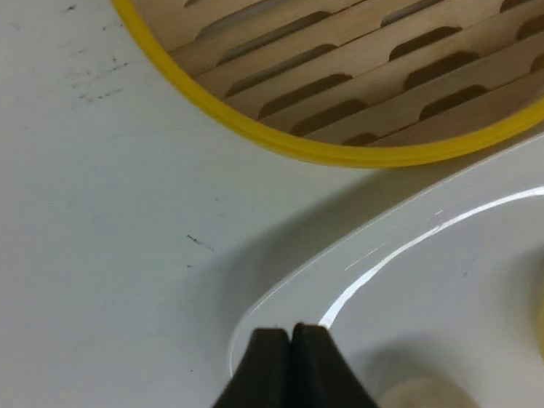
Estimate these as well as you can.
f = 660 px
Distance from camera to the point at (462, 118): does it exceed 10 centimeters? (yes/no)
yes

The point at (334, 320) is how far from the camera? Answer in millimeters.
310 millimeters

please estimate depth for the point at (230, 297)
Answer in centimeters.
31.6 centimeters

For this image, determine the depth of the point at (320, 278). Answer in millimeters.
308 millimeters

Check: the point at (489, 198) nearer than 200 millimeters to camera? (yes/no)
no

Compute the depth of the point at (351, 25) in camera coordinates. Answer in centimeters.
28.0 centimeters

